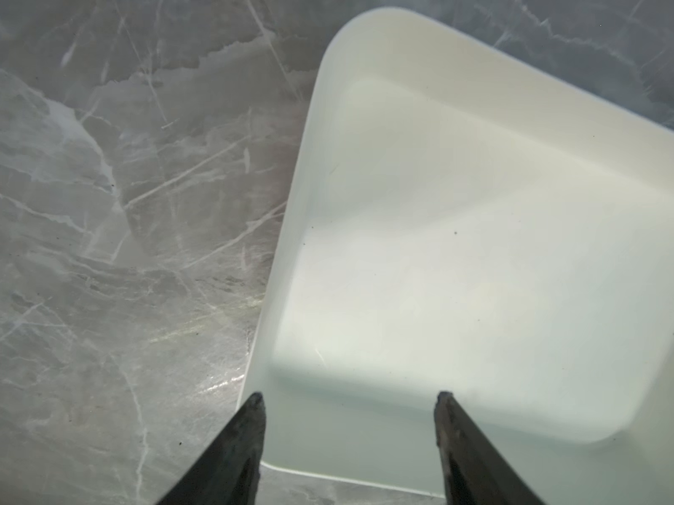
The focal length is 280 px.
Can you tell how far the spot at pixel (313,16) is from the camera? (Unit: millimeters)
Approximately 130 mm.
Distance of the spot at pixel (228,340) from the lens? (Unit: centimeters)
Looks like 16.4 cm.
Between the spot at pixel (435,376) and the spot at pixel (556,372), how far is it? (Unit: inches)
Close to 3.2 in.
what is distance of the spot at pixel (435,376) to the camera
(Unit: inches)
Around 6.9 in.
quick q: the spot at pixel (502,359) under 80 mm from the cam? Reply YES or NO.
NO
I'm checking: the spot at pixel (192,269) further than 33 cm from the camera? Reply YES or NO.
NO
